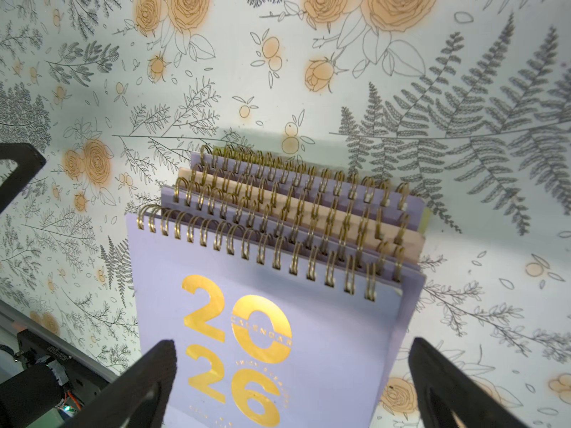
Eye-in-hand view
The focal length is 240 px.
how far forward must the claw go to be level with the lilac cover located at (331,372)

0.8 cm

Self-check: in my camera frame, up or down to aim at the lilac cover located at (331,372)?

down

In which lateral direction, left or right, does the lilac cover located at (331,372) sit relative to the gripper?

right

